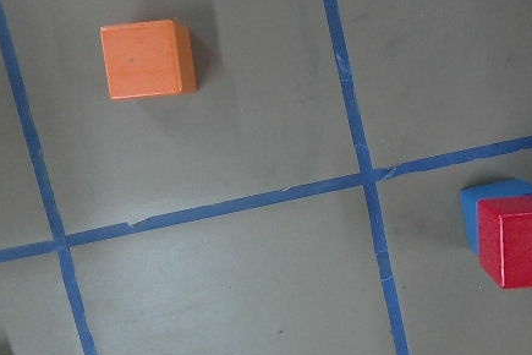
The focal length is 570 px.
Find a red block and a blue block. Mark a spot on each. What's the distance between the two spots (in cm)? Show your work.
Red block: pixel (526, 231), depth ≈ 34.8 cm
Blue block: pixel (515, 186), depth ≈ 41.8 cm
Offset across the image ≈ 3.1 cm
Depth offset = 41.8 - 34.8 = 7.0 cm
Straight-line distance = sqrt(offset across the image^2 + depth offset^2) = sqrt(3.1^2 + 7.0^2) = 7.7 cm
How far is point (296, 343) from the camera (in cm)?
46.0
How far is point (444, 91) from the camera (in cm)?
43.4
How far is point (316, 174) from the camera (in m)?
0.441
